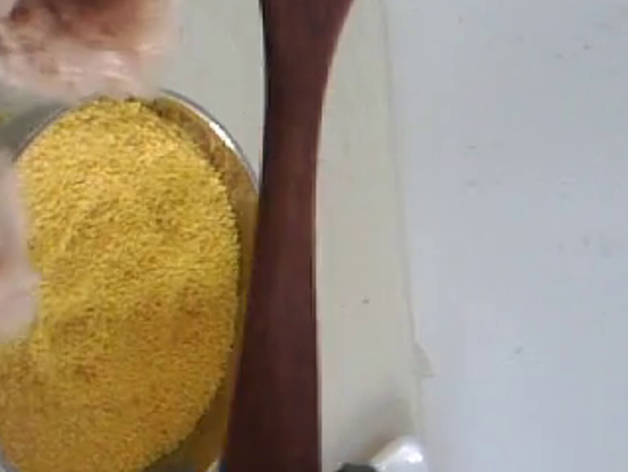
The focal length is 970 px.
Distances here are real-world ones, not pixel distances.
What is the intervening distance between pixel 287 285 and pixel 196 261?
0.25 metres

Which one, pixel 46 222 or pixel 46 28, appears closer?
pixel 46 28

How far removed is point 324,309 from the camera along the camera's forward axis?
20.16 inches

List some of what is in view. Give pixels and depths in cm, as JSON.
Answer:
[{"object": "dark wooden spoon", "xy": [293, 143], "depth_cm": 11.1}, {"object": "white tray", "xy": [403, 461], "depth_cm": 56.6}]

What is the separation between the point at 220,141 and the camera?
348mm

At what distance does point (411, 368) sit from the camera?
592 mm

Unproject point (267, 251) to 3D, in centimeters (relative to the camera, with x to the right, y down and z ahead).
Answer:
(-0.5, 0.2, 10.7)

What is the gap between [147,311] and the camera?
1.129 ft

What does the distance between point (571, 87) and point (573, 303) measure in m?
0.11

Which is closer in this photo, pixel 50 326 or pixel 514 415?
pixel 50 326

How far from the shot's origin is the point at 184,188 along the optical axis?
34.6 centimetres

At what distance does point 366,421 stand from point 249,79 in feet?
0.69

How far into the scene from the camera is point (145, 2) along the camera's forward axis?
221mm

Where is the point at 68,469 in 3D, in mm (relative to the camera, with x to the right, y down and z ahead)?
(-80, 75, 310)

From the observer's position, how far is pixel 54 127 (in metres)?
0.29

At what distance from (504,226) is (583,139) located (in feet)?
0.21

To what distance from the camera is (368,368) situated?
54.9 cm

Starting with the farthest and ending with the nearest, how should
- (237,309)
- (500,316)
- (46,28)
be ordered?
(500,316)
(237,309)
(46,28)
